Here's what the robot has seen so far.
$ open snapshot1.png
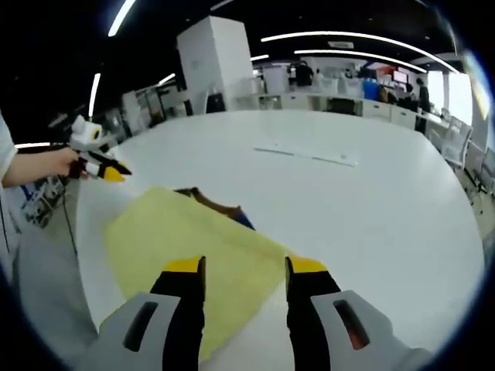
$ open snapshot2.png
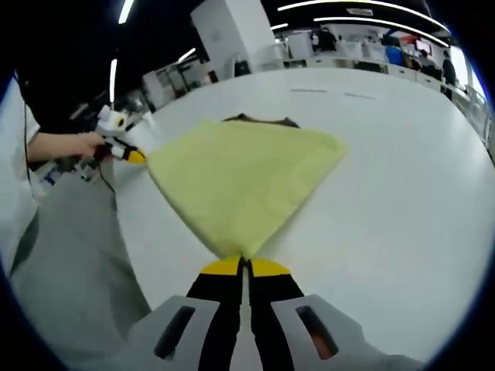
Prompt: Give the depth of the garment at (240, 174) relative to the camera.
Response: Around 19.6 centimetres

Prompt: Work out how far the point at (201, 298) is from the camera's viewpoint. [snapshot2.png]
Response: Around 6.2 centimetres

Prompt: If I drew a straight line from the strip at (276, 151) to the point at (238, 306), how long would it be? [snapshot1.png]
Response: Around 38.6 centimetres

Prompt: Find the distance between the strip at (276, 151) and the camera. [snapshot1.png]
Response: Around 44.1 centimetres

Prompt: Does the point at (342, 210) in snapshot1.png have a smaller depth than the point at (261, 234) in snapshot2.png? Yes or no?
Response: No

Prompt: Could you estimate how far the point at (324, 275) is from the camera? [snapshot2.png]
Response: Around 9.8 centimetres

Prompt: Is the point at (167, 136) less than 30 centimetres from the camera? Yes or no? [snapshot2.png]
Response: No

